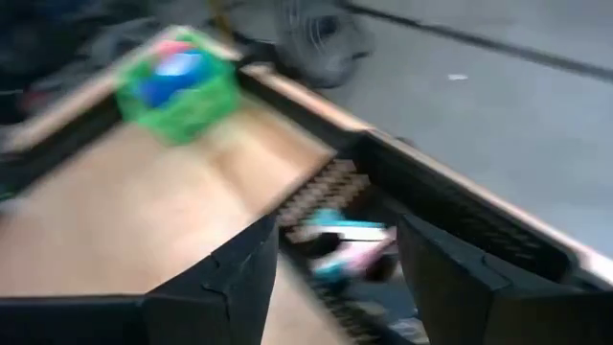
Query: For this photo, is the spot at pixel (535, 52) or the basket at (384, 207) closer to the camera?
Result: the basket at (384, 207)
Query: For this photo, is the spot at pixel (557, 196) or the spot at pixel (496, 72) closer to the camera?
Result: the spot at pixel (557, 196)
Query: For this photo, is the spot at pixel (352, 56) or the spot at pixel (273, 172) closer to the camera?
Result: the spot at pixel (273, 172)
